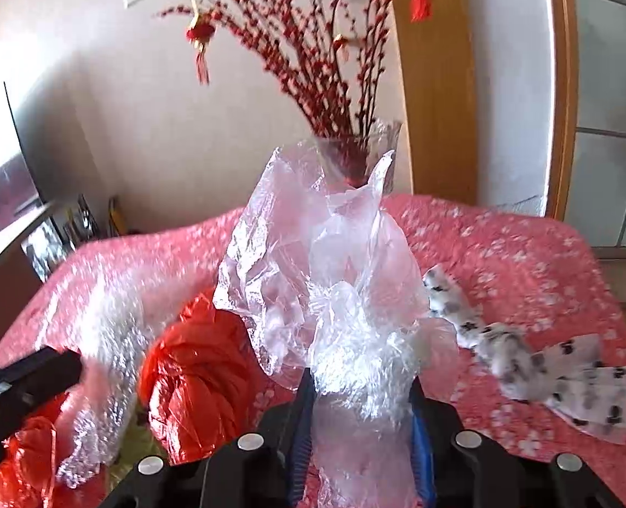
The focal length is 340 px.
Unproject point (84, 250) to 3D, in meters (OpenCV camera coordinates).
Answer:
(-0.375, -0.018, 0.459)

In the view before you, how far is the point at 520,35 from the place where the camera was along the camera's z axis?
0.522m

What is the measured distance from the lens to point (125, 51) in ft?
2.400

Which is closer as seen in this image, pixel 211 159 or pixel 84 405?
pixel 84 405

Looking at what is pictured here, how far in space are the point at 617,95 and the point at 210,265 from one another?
128.4cm

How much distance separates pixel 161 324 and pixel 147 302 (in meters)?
0.034

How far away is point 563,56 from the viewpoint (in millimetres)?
498

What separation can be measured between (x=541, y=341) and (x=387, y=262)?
111 mm

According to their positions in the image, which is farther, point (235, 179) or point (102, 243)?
point (235, 179)

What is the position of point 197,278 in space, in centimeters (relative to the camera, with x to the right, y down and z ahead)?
(-10.5, 2.0, 29.4)

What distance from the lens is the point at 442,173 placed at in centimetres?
75.2

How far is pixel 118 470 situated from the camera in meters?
0.144

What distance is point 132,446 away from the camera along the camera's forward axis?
0.510 ft

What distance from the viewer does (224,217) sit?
354 millimetres

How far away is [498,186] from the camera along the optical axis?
2.454 ft

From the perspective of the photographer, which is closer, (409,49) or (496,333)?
(496,333)

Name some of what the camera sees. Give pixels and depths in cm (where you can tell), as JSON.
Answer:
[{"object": "paw-print paper scrap", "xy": [542, 369], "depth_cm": 13.3}, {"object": "crumpled clear plastic bag", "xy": [339, 276]}]

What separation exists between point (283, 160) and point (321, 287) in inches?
2.47
